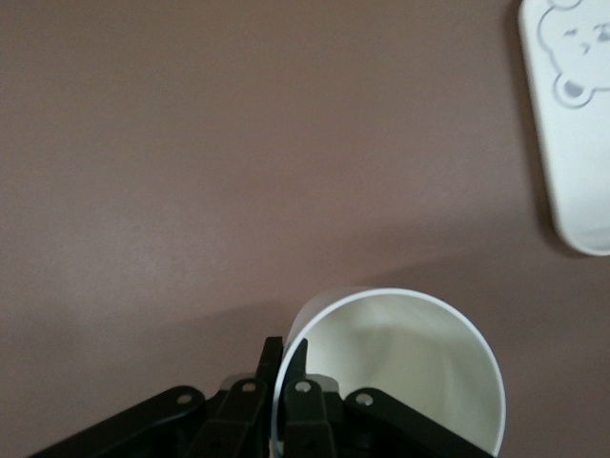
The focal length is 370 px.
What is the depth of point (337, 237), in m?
0.29
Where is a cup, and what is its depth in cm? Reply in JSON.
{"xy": [401, 343], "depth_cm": 18.8}
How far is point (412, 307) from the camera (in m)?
0.17
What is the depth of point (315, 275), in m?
0.29
